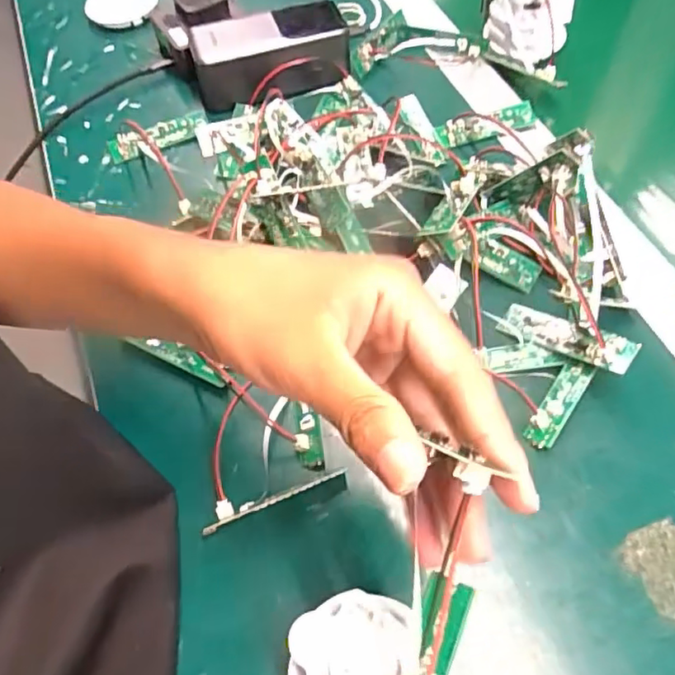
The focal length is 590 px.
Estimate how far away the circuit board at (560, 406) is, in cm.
34.1
